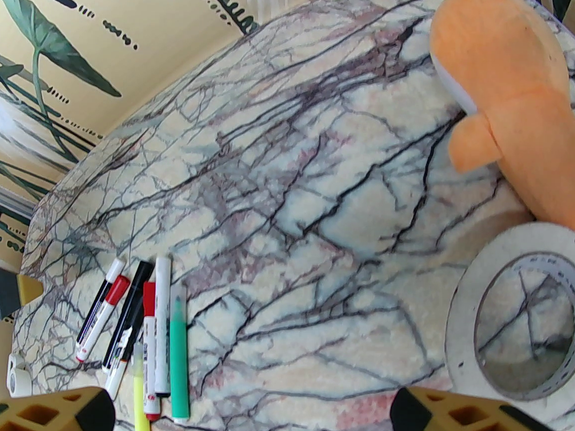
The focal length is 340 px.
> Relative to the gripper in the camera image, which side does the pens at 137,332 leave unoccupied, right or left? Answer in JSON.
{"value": "right"}
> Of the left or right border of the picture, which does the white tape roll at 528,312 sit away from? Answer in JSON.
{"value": "left"}
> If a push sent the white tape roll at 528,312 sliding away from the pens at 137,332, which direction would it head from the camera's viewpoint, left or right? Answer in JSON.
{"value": "right"}
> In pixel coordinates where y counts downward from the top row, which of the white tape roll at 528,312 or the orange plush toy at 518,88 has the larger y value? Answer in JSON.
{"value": "the white tape roll"}
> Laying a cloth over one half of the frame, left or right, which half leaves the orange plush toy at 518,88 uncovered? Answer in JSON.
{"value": "left"}
